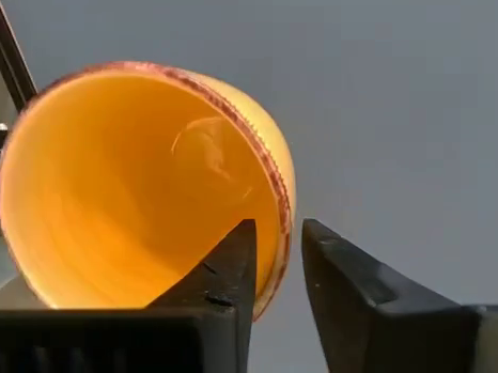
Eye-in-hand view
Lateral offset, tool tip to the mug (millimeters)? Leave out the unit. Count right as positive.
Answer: -57
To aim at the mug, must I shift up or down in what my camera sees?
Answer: up
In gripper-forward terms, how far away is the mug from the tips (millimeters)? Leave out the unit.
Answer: 47
